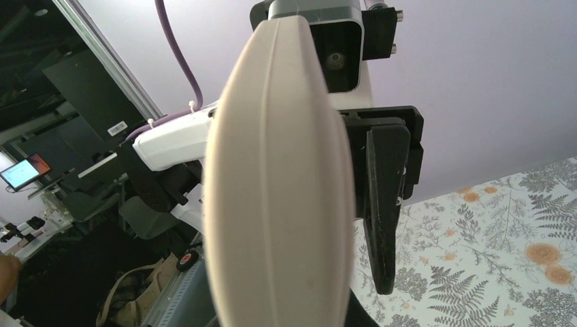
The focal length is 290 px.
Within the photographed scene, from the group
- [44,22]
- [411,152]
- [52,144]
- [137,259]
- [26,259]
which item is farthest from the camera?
[44,22]

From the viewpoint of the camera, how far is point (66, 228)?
2.720m

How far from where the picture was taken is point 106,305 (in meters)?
1.165

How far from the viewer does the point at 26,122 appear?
10.513 feet

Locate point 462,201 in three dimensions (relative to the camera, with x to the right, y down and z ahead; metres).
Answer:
(0.367, 0.075, 0.617)

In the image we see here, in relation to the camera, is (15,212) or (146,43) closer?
(146,43)

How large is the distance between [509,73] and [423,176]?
0.276 metres

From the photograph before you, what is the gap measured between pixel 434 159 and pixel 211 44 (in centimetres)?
56.9

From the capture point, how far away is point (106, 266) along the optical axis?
4.291ft

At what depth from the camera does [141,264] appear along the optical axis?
1.431 m

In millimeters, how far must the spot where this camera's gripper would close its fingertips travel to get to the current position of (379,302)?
506

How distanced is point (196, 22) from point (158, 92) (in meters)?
0.205

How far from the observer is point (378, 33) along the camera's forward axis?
13.3cm

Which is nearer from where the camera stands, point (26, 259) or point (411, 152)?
point (411, 152)

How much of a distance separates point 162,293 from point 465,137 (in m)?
0.948

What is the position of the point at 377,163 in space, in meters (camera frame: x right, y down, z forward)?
(0.042, -0.001, 0.140)

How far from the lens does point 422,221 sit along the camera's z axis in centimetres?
62.5

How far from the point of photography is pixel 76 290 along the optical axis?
1.184 meters

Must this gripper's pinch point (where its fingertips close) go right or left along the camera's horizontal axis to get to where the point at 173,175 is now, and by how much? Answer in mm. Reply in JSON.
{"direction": "left", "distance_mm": 179}

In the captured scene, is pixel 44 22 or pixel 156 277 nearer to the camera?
pixel 156 277

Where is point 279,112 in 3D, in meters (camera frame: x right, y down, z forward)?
(-0.002, -0.012, 0.066)

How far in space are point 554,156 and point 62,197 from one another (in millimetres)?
3543

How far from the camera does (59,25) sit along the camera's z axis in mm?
3463

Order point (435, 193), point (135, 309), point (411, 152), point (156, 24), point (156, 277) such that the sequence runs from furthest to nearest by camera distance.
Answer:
point (156, 277)
point (135, 309)
point (435, 193)
point (156, 24)
point (411, 152)

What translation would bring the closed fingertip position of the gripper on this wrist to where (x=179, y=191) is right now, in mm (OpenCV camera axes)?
(-170, 4, 349)

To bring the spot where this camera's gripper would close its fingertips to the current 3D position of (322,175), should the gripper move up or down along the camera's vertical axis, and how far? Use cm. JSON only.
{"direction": "up", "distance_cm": 3.2}

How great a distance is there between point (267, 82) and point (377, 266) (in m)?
0.086
